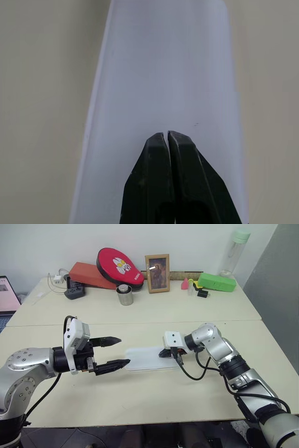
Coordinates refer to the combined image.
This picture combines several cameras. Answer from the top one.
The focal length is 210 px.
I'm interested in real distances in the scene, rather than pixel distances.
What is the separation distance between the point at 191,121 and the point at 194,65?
0.041 m

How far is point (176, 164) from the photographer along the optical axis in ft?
0.229

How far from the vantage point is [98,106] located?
0.106m

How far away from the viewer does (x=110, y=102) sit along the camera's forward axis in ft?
0.347

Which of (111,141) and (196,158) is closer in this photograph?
(196,158)

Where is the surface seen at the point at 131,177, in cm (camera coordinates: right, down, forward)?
(-0.6, 2.2, 6.7)

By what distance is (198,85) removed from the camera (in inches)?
5.19

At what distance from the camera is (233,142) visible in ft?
0.420

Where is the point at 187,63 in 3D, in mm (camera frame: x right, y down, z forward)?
(25, -32, 136)

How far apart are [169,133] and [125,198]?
0.037 m

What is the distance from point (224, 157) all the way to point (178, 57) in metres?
0.069

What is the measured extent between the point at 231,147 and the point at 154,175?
77 mm

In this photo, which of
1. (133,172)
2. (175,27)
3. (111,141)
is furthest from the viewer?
(175,27)

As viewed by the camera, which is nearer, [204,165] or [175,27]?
[204,165]

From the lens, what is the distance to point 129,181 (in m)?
0.065

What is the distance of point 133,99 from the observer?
0.365 feet

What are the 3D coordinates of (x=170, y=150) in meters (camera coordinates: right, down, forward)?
(0.008, 0.015, 0.079)

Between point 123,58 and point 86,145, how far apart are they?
5.3cm

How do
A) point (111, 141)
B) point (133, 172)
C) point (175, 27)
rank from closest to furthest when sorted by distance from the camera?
point (133, 172)
point (111, 141)
point (175, 27)

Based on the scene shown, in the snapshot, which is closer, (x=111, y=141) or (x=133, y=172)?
(x=133, y=172)

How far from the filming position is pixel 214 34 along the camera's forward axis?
15.2 centimetres

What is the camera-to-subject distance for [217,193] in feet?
0.201
